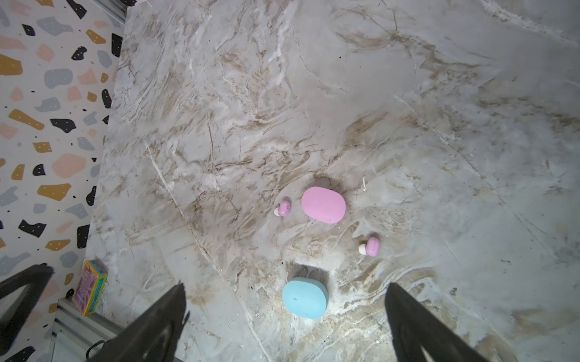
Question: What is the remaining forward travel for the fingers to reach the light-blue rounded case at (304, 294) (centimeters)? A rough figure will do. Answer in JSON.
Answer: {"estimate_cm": 11}

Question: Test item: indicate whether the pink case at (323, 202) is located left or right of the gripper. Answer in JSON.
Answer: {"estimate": "right"}

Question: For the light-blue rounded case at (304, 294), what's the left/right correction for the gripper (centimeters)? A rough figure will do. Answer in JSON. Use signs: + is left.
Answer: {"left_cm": -3}

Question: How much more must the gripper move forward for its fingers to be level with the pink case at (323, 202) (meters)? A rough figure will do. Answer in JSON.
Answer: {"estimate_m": 0.16}

